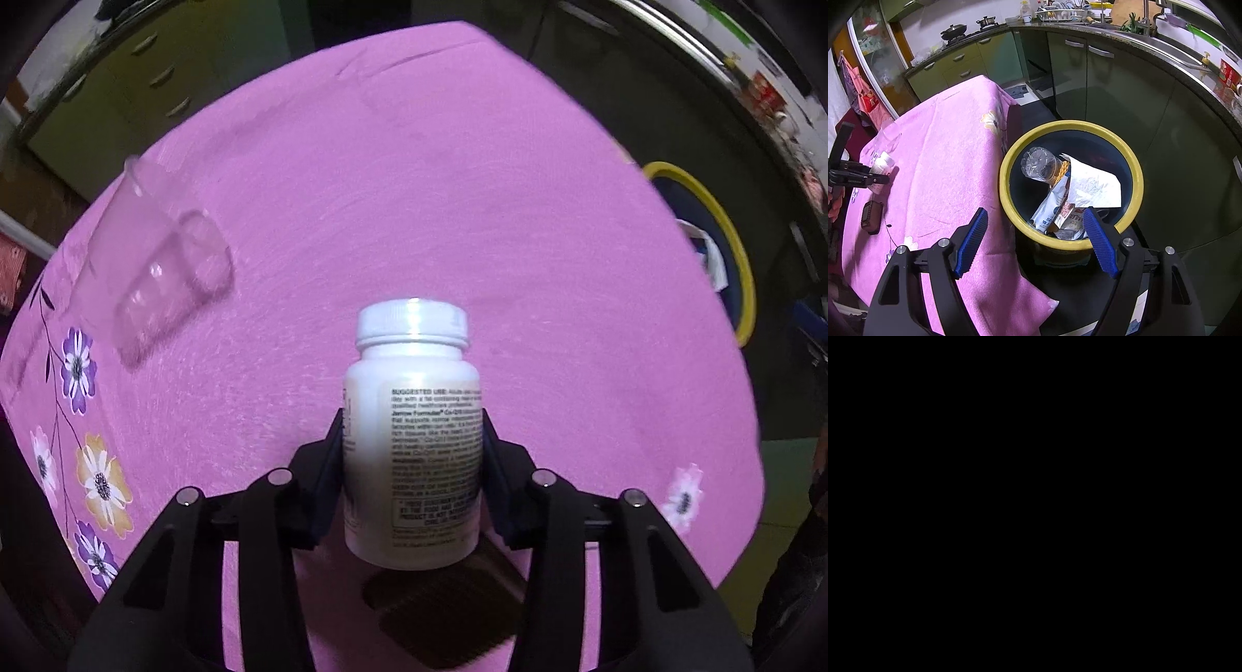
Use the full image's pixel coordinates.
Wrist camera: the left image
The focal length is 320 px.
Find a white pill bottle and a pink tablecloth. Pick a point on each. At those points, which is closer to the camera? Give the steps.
White pill bottle: at (414, 362), depth ~ 8.8 cm
Pink tablecloth: at (414, 182), depth ~ 15.5 cm
Compare the depths: 8.8 < 15.5
Closer: white pill bottle
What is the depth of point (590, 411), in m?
0.136
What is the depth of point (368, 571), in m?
0.117
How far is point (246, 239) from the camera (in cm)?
14.6
